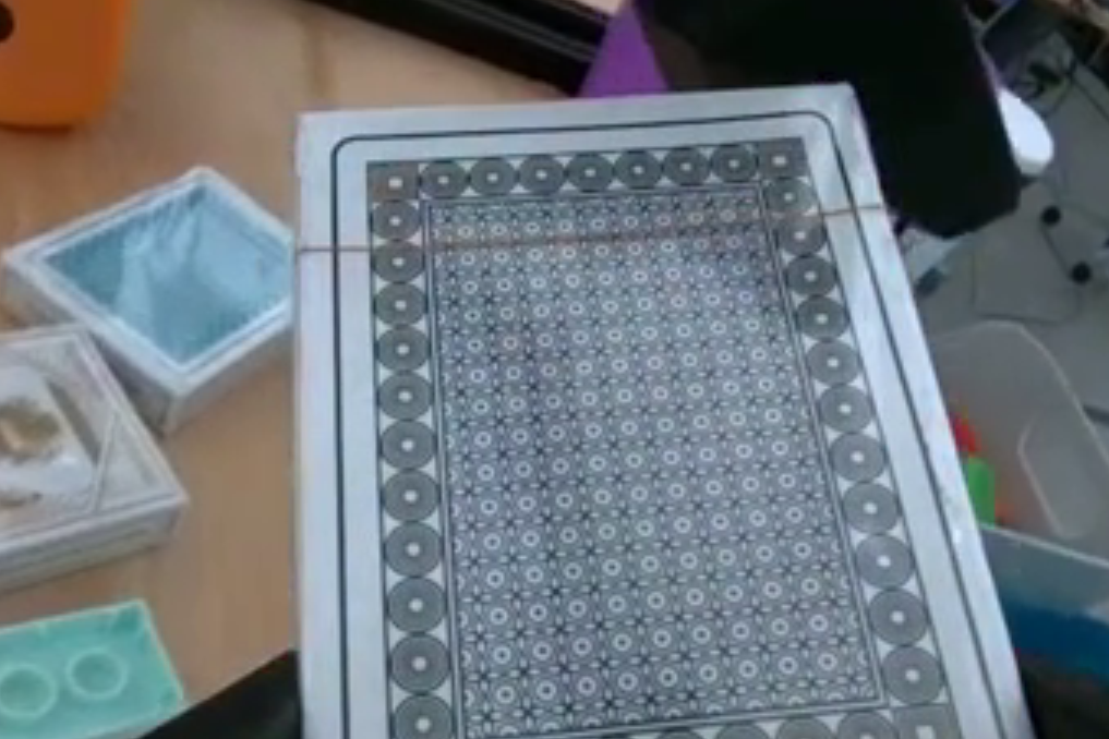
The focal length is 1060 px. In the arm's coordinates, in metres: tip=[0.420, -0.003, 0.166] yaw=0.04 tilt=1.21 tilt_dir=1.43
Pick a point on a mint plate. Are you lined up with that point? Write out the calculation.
Mint plate: at (11, 701)
Going straight down, the gripper lands at: (659, 686)
Offset right in the picture ≈ -0.074 m
Offset up in the picture ≈ 0.069 m
Picture right, in the arm's axes = (cos(yaw), sin(yaw)) = (cos(0.04), sin(0.04)) = (0.999, 0.040)
Picture up, in the arm's axes = (-sin(yaw), cos(yaw)) = (-0.040, 0.999)
Move = offset right * picture right + offset up * picture up = -0.074 * (0.999, 0.040) + 0.069 * (-0.040, 0.999) = (-0.077, 0.066) m
New position = tip + move = (0.420, -0.003) + (-0.077, 0.066) = (0.343, 0.063) m
Length of the move = sqrt((-0.077)^2 + 0.066^2) = 0.101 m
Lined up (within 0.02 m)? 0.101 >= 0.02, so no
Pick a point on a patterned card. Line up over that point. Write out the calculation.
Patterned card: at (629, 488)
Going straight down, the gripper lands at: (659, 686)
Offset right in the picture ≈ -0.011 m
Offset up in the picture ≈ 0.010 m
Picture right, in the arm's axes = (cos(yaw), sin(yaw)) = (cos(0.04), sin(0.04)) = (0.999, 0.040)
Picture up, in the arm's axes = (-sin(yaw), cos(yaw)) = (-0.040, 0.999)
Move = offset right * picture right + offset up * picture up = -0.011 * (0.999, 0.040) + 0.010 * (-0.040, 0.999) = (-0.011, 0.010) m
New position = tip + move = (0.420, -0.003) + (-0.011, 0.010) = (0.409, 0.007) m
Length of the move = sqrt((-0.011)^2 + 0.010^2) = 0.015 m
Lined up to begin with (within 0.02 m)? 0.015 < 0.02, so yes
